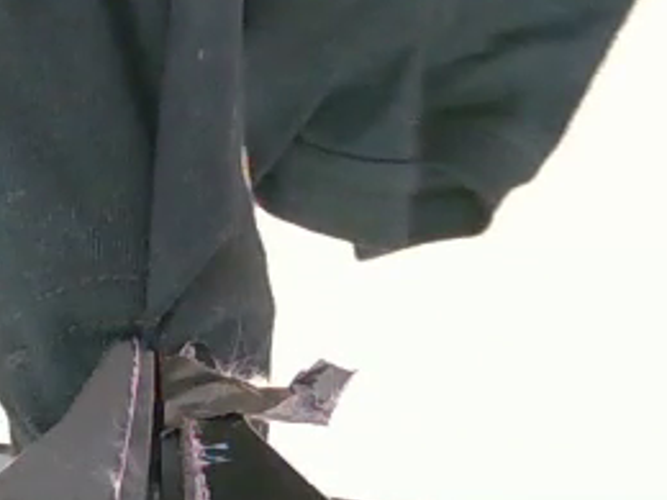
I'd like the distance from the camera to pixel (347, 432).
A) 7.3 inches
B) 15.4 inches
C) 3.4 inches
D) 32.9 inches
B)
Of the two, pixel (80, 480) and pixel (419, 275), which one is farther back?
A) pixel (419, 275)
B) pixel (80, 480)
A)
Which one's further back, pixel (121, 432) or pixel (429, 347)?
A) pixel (429, 347)
B) pixel (121, 432)
A)
What's the z-distance of pixel (478, 232) from the camera?
A) 14.3 inches
B) 8.0 inches
A)
Measure the straight-line distance from pixel (478, 232) to pixel (121, 432).
A) 10.6 inches
B) 22.4 inches
C) 5.0 inches
A)
Along the viewing direction, how far away is pixel (593, 491)?
A) 15.7 inches
B) 69.0 inches
C) 33.0 inches
A)
